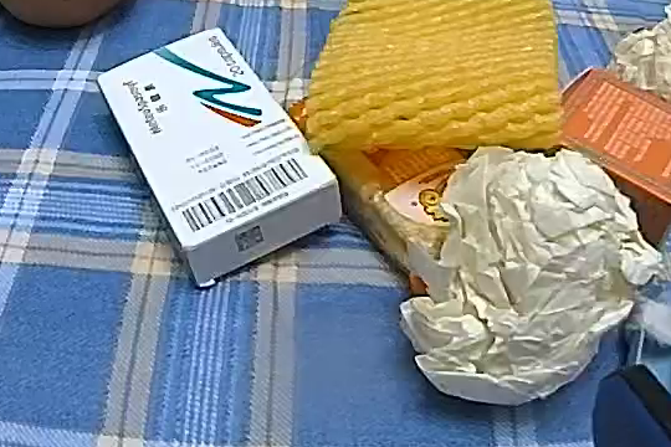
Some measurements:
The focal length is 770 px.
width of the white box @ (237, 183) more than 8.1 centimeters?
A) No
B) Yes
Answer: A
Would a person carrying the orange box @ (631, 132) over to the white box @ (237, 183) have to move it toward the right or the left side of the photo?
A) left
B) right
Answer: A
